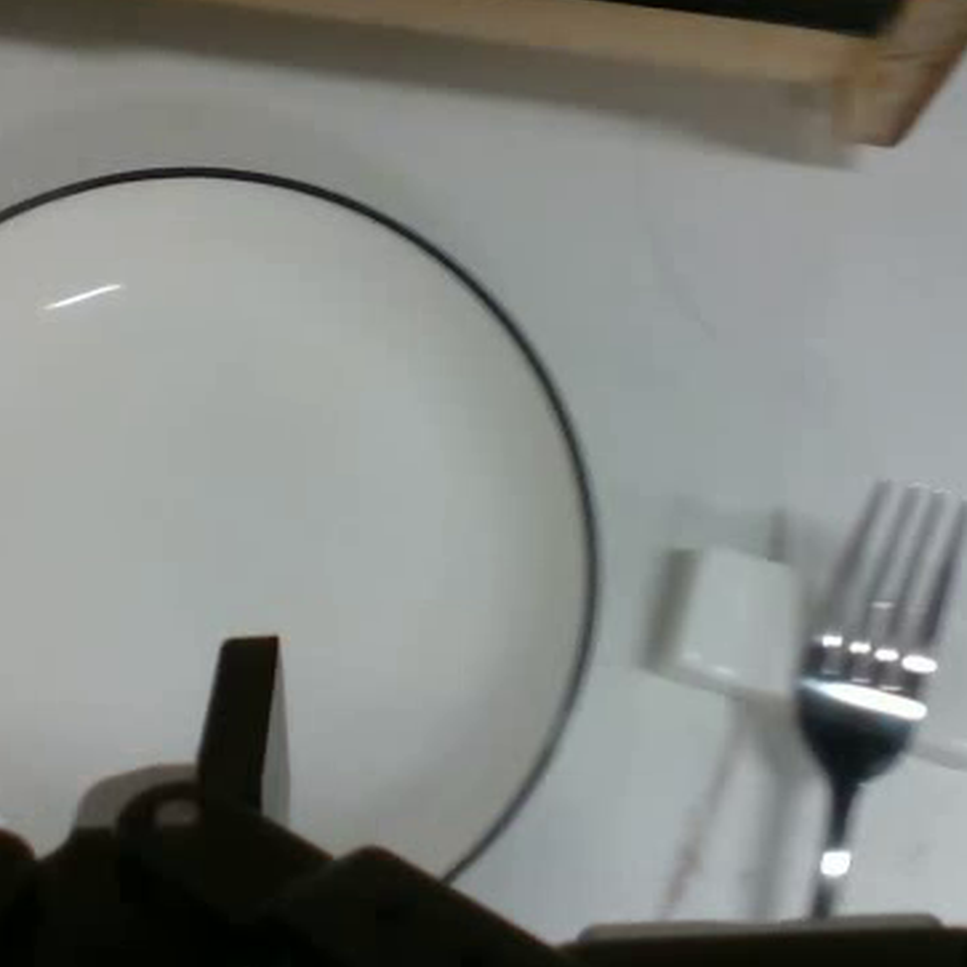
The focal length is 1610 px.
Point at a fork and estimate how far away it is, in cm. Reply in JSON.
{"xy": [869, 656], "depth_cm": 36.9}
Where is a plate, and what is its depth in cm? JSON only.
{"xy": [171, 411], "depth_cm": 39.5}
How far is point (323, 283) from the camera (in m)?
0.39
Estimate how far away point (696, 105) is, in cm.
42.7
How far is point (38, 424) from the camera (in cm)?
39.0
